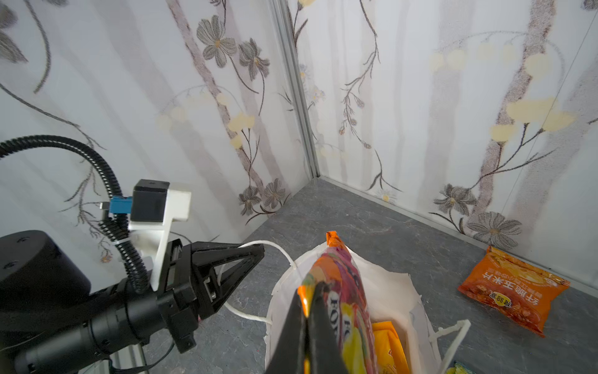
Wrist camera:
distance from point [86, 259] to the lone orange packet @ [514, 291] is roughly ninety centimetres
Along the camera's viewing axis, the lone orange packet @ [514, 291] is forty-two centimetres out.
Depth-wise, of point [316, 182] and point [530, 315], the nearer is point [530, 315].
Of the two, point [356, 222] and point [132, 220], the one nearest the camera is point [132, 220].
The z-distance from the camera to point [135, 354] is fifty-one centimetres.
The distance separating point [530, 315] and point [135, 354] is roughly eighty-five centimetres.
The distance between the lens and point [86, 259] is forty-seven centimetres.
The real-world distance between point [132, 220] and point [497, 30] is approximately fifty-seven centimetres.
